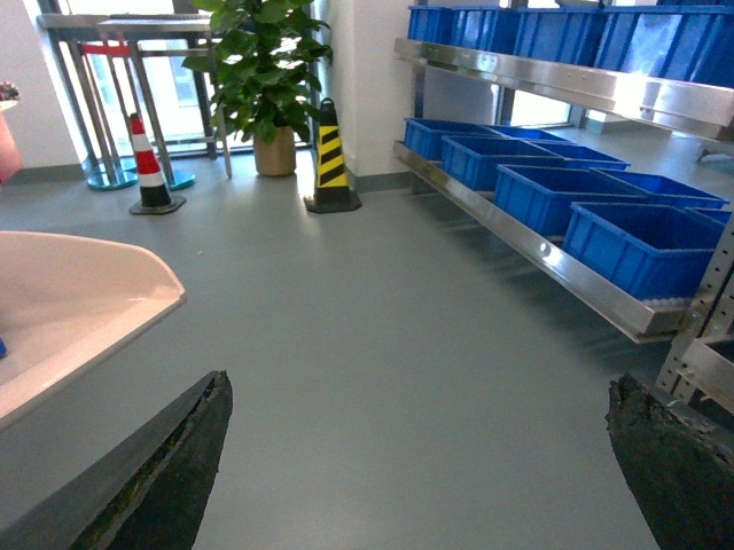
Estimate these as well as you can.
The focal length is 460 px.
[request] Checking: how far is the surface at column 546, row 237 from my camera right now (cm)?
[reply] Roughly 163.0 centimetres
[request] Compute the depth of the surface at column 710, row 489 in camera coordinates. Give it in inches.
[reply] Roughly 2.9 inches
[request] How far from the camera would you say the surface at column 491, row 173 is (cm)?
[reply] Roughly 200.9 centimetres
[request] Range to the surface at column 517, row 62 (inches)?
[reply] Roughly 60.8 inches
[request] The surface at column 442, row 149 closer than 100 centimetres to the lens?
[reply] No
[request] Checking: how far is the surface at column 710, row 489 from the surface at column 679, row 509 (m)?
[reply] Roughly 0.009 metres
